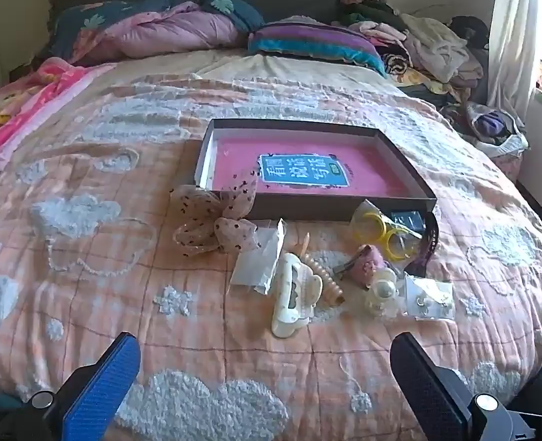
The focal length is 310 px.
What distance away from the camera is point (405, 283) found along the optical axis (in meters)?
0.277

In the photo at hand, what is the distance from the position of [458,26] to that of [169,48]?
6.241 ft

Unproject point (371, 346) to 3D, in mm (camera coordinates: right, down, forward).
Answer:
(91, 111, 249)

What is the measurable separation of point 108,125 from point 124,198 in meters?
0.285

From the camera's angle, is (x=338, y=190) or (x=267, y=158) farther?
(x=267, y=158)

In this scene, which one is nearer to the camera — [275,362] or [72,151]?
[275,362]

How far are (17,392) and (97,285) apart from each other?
0.143 metres

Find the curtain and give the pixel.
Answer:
(513,20)

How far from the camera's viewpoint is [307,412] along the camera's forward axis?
21.2cm

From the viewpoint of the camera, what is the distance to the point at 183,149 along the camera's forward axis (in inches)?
18.50

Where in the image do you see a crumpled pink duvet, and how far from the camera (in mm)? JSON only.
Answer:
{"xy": [164, 30], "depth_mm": 1127}

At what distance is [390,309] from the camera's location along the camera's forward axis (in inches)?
10.62

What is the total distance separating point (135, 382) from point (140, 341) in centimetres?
3.6

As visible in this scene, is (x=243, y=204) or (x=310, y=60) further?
(x=310, y=60)

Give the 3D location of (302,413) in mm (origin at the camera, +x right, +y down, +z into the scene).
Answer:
(27, 154, 211)

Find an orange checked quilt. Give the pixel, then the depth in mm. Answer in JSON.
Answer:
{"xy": [214, 359], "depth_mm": 230}

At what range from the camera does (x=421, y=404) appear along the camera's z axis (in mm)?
76

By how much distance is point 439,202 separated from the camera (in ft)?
1.384

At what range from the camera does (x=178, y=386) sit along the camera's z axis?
21.2cm

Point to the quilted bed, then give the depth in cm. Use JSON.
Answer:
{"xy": [214, 384], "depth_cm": 21.7}

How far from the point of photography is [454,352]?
248mm

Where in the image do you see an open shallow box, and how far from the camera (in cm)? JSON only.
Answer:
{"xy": [314, 170], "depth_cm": 44.2}
